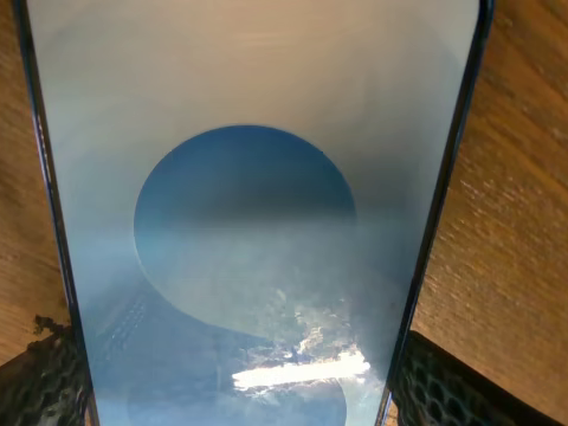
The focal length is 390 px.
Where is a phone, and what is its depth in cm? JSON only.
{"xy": [249, 122], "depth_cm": 7.0}
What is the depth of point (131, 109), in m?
0.068
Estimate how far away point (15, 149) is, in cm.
7.9
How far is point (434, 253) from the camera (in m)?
0.092
